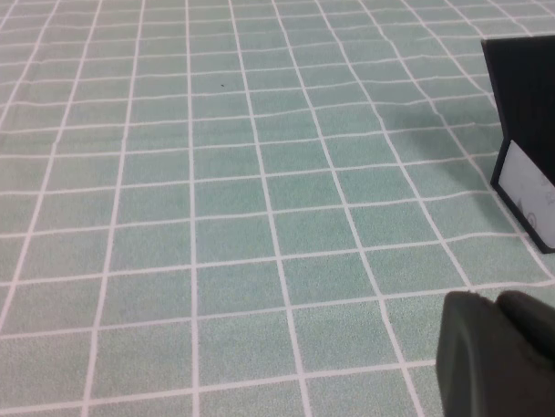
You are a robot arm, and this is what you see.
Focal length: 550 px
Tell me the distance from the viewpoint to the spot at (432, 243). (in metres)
Approx. 0.319 m.
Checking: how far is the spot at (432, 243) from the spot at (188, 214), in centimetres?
Approx. 14.8 cm.
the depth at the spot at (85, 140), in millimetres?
Approx. 410 mm.
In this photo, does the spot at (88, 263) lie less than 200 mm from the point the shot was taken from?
No.
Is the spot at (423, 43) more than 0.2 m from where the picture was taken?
Yes.
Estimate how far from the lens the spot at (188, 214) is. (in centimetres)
Approx. 34.3 cm.
